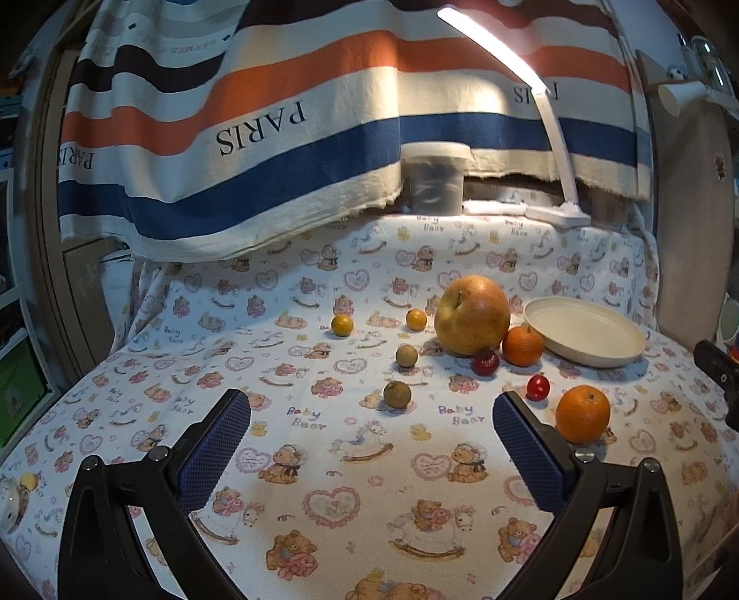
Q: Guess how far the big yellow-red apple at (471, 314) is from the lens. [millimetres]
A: about 267 mm
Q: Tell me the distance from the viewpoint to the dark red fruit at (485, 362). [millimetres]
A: about 266 mm
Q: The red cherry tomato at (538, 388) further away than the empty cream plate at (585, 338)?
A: no
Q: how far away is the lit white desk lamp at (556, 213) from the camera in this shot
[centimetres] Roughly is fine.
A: about 36 cm
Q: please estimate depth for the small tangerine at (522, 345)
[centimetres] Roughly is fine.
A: about 27 cm
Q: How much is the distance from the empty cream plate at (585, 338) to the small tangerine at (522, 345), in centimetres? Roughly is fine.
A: about 14 cm
